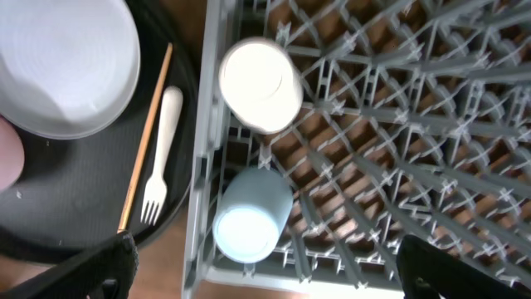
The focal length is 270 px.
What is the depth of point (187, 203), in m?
0.32
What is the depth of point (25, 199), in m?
0.33
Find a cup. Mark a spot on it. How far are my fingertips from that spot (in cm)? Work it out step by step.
Where the fingertips would meet: pixel (262, 248), depth ≈ 9.5 cm
Cup: pixel (255, 204), depth ≈ 22.2 cm
Ahead = object depth − fingertip depth = 22.2 − 9.5 = 12.7 cm
Right of the fingertips ≈ -0.6 cm
Down from the fingertips ≈ 1.1 cm
Total distance = √(ahead² + right² + down²) = √(12.7² + (-0.6)² + 1.1²) = 12.8 cm
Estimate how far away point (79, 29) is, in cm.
29.3
